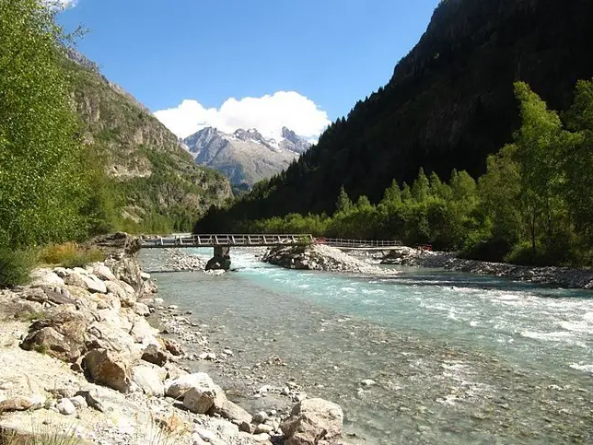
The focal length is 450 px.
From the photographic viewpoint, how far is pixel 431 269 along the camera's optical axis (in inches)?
2021

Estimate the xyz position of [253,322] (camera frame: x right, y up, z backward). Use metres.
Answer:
(-1.83, -4.30, -19.31)

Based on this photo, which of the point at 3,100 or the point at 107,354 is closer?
the point at 107,354

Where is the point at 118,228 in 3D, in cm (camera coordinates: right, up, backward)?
(-1983, -72, -5025)

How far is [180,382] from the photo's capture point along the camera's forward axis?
28.8 ft

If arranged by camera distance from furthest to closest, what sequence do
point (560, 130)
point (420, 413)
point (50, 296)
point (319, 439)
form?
point (560, 130) > point (50, 296) > point (420, 413) > point (319, 439)

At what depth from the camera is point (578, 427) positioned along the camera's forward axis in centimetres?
861

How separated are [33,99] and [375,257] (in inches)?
2427

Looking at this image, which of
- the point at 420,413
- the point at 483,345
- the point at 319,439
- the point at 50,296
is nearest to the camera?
the point at 319,439

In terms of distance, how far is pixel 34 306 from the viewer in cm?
1130

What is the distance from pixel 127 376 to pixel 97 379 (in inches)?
19.9

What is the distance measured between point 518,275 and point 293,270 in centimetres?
2258

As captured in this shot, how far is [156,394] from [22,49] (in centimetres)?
1140

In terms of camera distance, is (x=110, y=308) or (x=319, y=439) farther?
(x=110, y=308)

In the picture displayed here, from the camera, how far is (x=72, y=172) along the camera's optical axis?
25.7 metres

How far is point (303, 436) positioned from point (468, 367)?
684cm

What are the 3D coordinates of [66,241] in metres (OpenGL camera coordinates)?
(-14.72, -1.24, -28.94)

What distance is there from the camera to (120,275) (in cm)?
2572

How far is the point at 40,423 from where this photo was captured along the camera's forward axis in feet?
17.7

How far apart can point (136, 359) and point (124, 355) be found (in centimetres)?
104

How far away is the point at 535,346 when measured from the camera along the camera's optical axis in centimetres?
1430

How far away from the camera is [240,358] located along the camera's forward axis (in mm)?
13648
